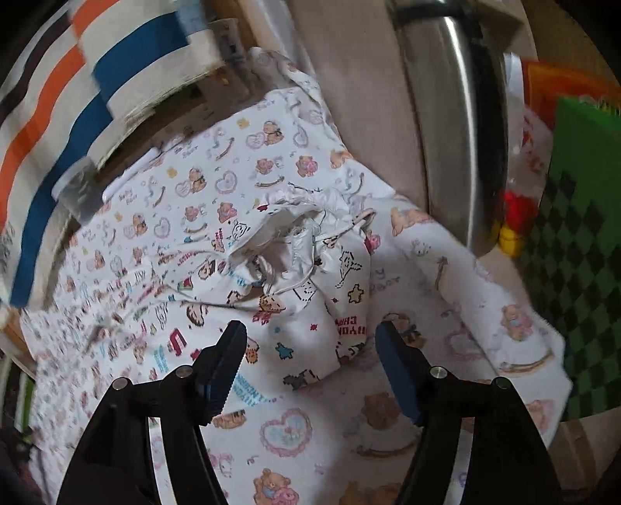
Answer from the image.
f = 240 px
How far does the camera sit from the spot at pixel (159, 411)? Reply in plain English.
It's roughly 5.4 centimeters from the lens.
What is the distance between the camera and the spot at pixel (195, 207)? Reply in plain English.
About 31.9 centimeters from the camera.
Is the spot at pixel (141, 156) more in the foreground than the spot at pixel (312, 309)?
no
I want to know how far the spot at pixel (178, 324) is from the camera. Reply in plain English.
Somewhere near 20.8 centimeters.
